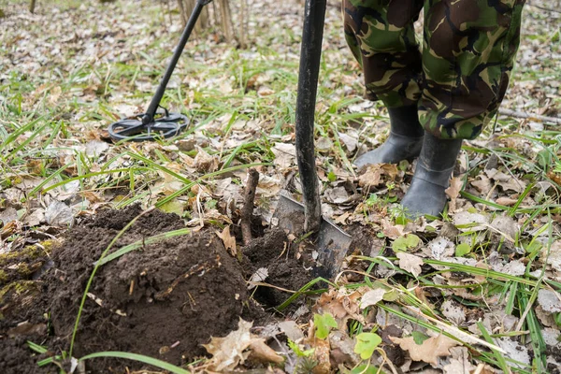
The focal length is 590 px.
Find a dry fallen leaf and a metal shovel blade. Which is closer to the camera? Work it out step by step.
Dry fallen leaf: pixel (238, 349), depth ≈ 90.0 cm
Metal shovel blade: pixel (325, 237), depth ≈ 115.5 cm
Comparison: 90.0 < 115.5
Closer: dry fallen leaf
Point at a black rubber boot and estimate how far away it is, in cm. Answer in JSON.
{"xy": [431, 177], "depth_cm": 135.1}
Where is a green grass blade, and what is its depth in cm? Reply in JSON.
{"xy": [142, 244], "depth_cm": 93.3}
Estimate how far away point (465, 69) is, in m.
1.165
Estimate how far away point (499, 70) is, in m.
1.173
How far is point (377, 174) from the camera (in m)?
1.437
